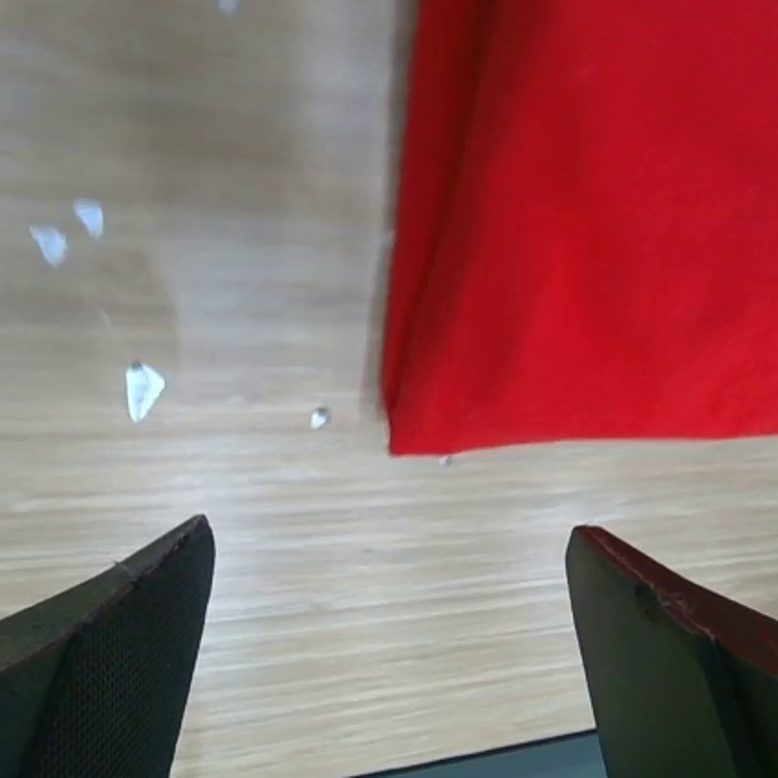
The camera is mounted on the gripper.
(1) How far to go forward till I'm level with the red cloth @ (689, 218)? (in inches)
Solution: 2.7
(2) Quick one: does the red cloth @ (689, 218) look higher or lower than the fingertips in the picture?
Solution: higher
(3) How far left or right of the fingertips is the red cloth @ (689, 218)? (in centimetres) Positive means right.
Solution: 7.1
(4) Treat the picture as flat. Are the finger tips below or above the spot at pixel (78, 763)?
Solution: above
